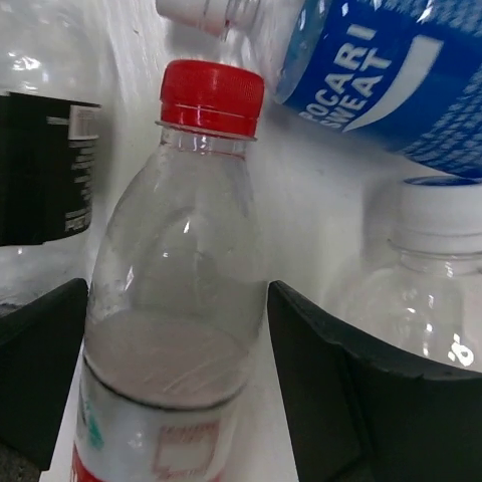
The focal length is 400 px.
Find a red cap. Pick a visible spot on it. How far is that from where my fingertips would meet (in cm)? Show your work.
Where the fingertips would meet: at (176, 288), depth ≈ 14.9 cm
Red cap: at (208, 95), depth ≈ 11.3 cm
Forward = object depth - fingertip depth = 11.3 - 14.9 = -3.6 cm
Right of the fingertips ≈ 1.1 cm
Down from the fingertips ≈ -6.0 cm
Distance = sqrt(forward^2 + right^2 + down^2) = sqrt((-3.6)^2 + 1.1^2 + (-6.0)^2) = 7.1 cm
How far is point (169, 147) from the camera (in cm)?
12.3
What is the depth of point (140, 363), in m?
0.12
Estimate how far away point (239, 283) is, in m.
0.13
